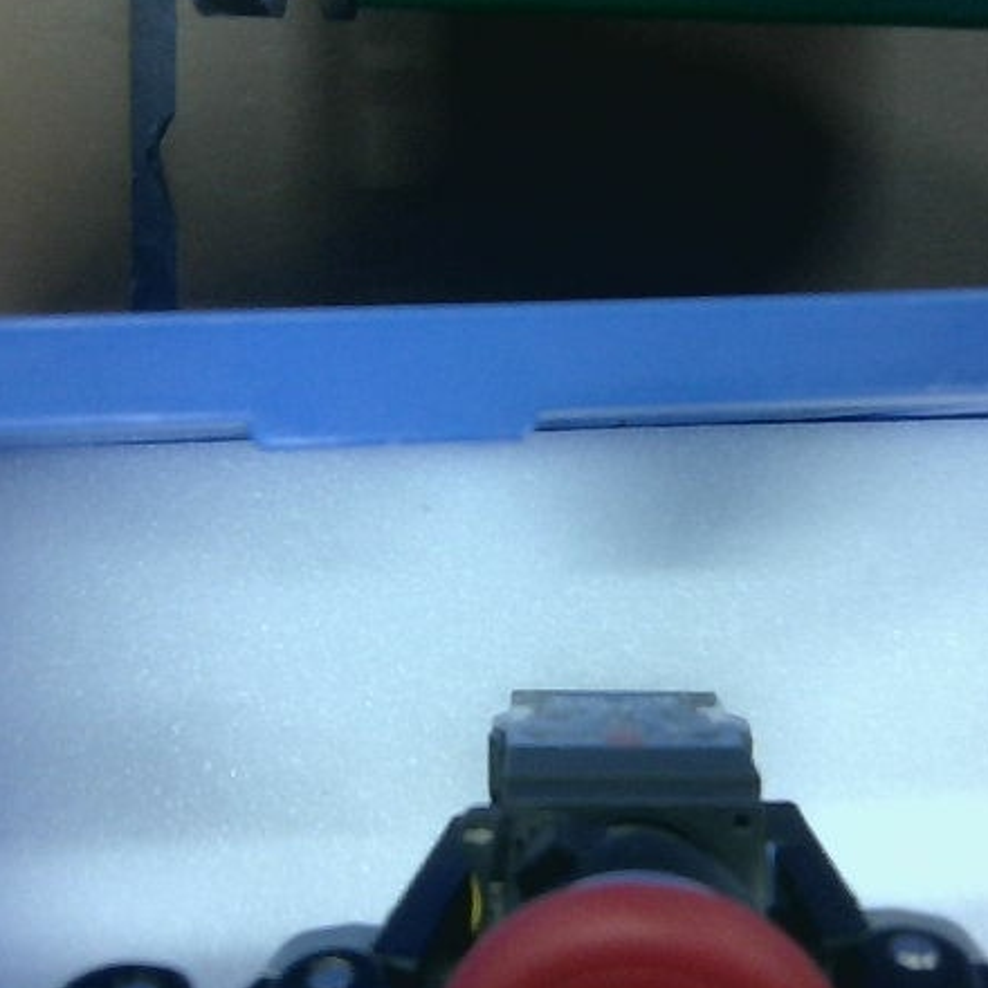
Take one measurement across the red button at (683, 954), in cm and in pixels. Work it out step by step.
Actual size ≈ 3.5 cm
Opposite edges: (470, 954), (804, 954)
Apparent size = 804 - 470 = 334 px
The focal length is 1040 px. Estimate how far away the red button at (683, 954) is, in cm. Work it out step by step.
Depth = focal length · actual size / apparent size = 1040 · 3.5 / 334 = 10.9 cm
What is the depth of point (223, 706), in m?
0.235
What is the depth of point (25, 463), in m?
0.230
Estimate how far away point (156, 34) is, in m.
0.238
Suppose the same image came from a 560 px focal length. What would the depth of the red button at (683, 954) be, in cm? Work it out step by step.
Depth = focal length · actual size / apparent size = 560 · 3.5 / 334 = 5.9 cm
